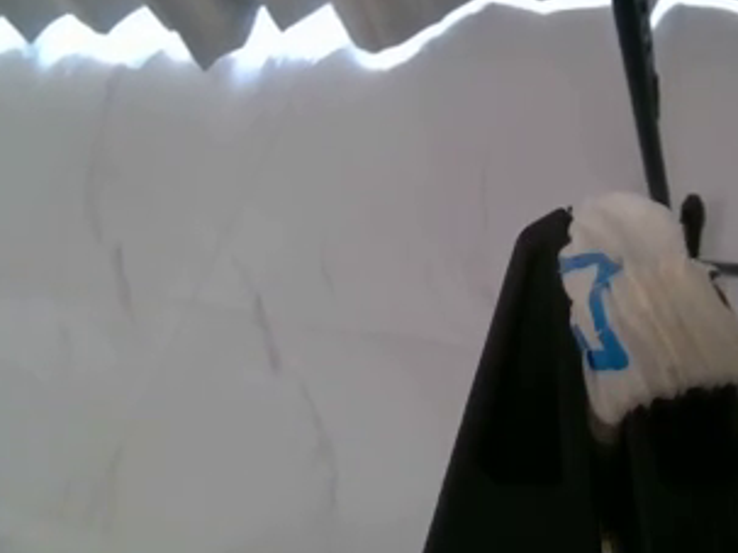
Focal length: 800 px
The z-distance from the camera to the point at (x=330, y=25) is 1.75 m.
From the camera's viewpoint, the closer of the point at (x=298, y=108) and the point at (x=332, y=505) is the point at (x=332, y=505).
Taking depth into account, the point at (x=159, y=361) and the point at (x=332, y=505) are 0.44 m apart.
Looking through the camera, the point at (x=344, y=278) is about 1.44 m away.
Relative to the camera, the point at (x=159, y=361) sits at a depth of 1.49 m.
The depth of the point at (x=539, y=164) is 1.41 m.
